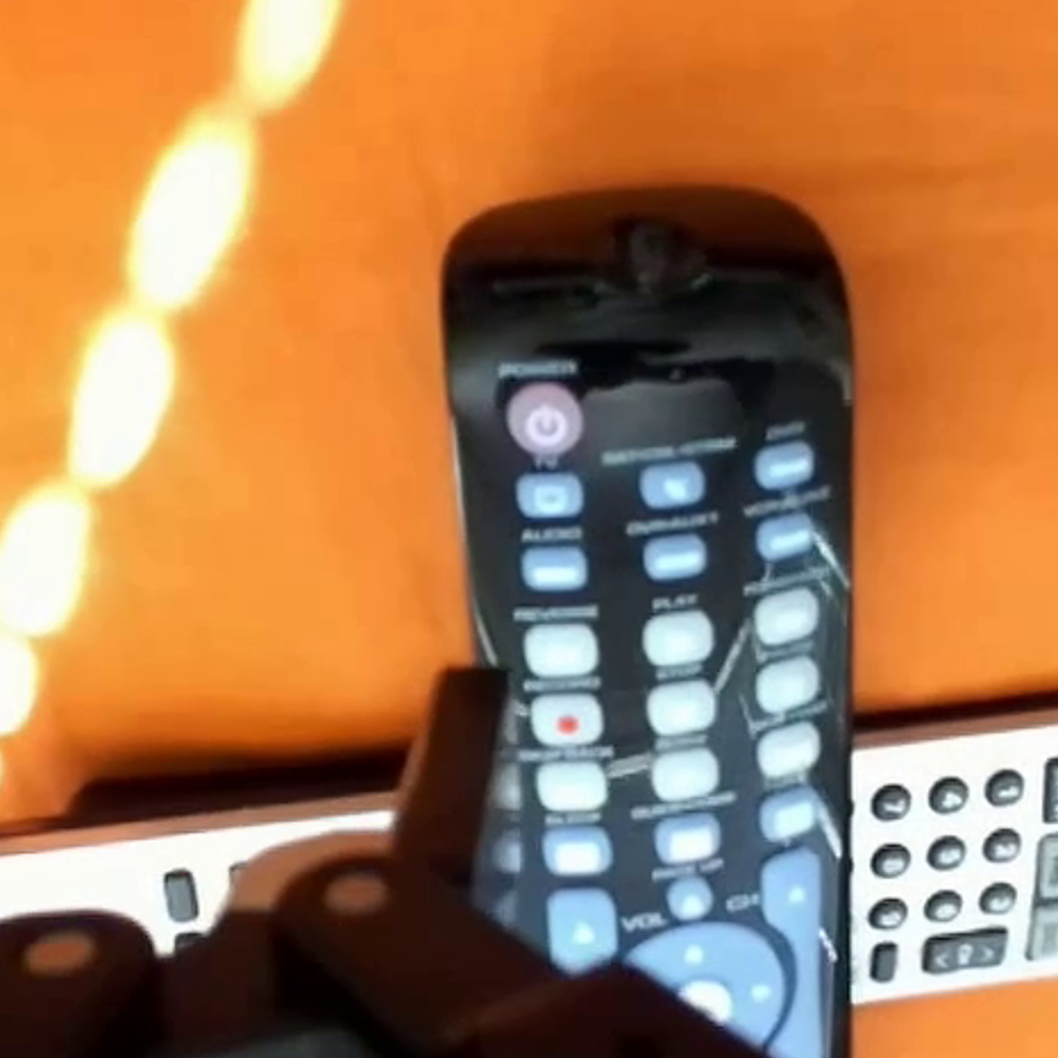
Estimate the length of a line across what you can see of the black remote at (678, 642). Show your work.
True span: about 4.6 cm
Edges: (480, 642), (850, 642)
Apparent span = 850 - 480 = 370 px
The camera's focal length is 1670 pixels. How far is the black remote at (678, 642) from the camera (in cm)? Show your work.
Distance from the camera = focal length * true span / apparent span = 1670 * 4.6 / 370 = 20.8 cm
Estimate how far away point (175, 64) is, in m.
0.201
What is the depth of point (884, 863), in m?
0.250
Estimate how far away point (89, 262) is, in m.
0.211
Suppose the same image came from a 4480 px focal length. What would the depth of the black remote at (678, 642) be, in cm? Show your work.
Distance from the camera = focal length * true span / apparent span = 4480 * 4.6 / 370 = 55.7 cm
